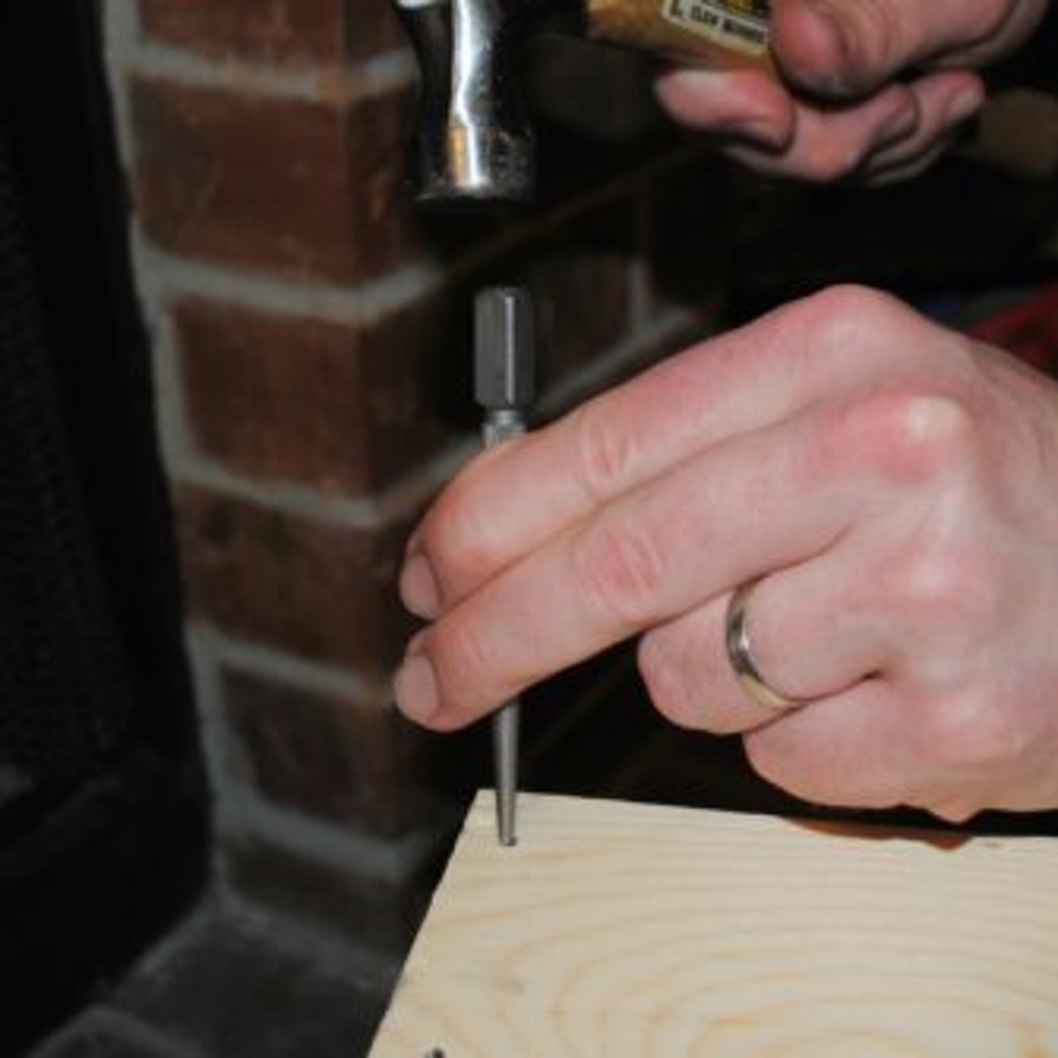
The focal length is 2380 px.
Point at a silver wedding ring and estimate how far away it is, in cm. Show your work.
Position in the image: (743, 655)
Opposite edges: (731, 595), (772, 709)
Size in pixels = √((772 − 731)² + (709 − 595)²) = 121 px
Actual size ≈ 2.4 cm
Distance = focal length × actual size / size in pixels = 2380 × 2.4 / 121 = 47.2 cm
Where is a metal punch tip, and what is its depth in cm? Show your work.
Position in the image: (500, 427)
Opposite edges: (506, 288), (506, 844)
Size in pixels = 844 − 288 = 556 px
Actual size ≈ 10.9 cm
Distance = focal length × actual size / size in pixels = 2380 × 10.9 / 556 = 46.7 cm
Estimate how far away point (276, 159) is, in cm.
65.1
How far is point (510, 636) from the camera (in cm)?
47.3
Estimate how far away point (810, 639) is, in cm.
46.2
